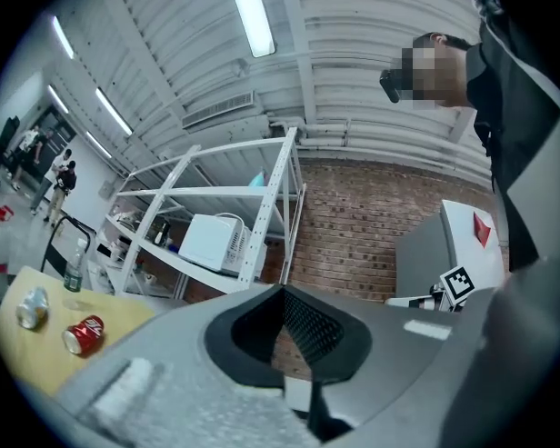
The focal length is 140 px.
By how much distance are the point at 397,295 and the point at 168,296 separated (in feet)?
6.233

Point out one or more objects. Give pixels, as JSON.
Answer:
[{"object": "red can", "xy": [83, 334]}]

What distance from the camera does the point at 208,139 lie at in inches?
65.06

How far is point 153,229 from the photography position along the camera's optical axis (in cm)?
79.2

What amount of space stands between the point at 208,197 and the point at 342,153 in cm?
151.0

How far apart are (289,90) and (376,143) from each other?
1.121m

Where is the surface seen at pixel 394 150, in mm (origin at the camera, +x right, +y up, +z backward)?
(1217, 773, -1095)

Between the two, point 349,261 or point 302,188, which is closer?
point 349,261

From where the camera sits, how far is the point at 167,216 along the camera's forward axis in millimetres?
1667

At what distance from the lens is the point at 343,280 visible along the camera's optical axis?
0.951m

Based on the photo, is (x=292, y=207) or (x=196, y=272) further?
(x=292, y=207)

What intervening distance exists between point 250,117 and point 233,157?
71.4 centimetres

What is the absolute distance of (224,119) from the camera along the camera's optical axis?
138.9 cm

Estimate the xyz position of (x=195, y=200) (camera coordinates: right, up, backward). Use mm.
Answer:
(-605, 165, -878)

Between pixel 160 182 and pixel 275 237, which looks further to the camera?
pixel 160 182

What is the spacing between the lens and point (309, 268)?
3.440 ft

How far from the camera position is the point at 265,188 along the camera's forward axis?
0.606 meters

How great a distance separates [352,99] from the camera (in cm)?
107.0
